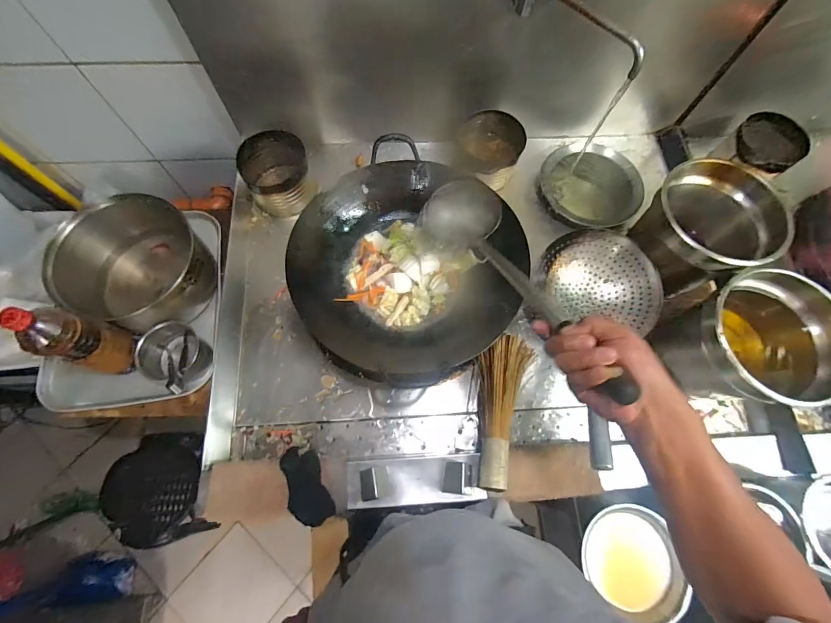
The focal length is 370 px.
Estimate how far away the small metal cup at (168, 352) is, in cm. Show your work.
Edges: (147, 331), (198, 379)
True span ~ 14.6 cm
Span in the image = sqrt((198 - 147)**2 + (379 - 331)**2) = 70 px
Depth = focal length * true span / span in the image = 370 * 14.6 / 70 = 77.2 cm
